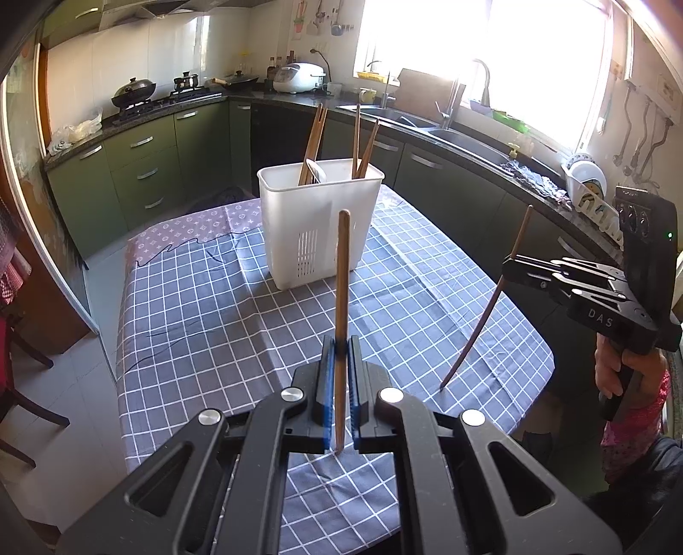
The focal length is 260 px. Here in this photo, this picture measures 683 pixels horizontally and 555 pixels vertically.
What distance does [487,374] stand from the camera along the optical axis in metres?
0.30

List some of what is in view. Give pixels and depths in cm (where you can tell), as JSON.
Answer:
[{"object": "white utensil holder", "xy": [318, 222], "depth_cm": 30.2}, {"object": "light wooden chopstick", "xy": [342, 299]}, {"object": "checked tablecloth", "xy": [205, 308], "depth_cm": 32.6}]

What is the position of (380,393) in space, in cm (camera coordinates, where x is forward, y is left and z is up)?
(7.6, -1.3, -3.6)

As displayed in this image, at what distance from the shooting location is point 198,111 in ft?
4.05

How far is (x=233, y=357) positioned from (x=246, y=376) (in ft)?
0.10

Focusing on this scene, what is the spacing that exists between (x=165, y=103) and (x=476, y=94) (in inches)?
74.84

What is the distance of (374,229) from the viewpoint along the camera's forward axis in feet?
1.61

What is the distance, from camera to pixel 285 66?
1.24 metres

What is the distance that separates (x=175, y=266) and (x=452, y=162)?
0.86m

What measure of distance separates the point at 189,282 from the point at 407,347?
32.6 cm

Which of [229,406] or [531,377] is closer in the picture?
[229,406]

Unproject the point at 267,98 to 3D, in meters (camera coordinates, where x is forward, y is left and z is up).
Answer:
(1.172, 0.400, 1.010)

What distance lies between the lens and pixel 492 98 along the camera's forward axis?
97.9cm

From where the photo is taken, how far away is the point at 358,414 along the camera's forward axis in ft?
0.24

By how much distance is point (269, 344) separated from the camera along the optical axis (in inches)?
11.94

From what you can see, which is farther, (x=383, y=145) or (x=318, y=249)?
(x=383, y=145)

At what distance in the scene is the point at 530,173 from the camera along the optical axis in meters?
0.79
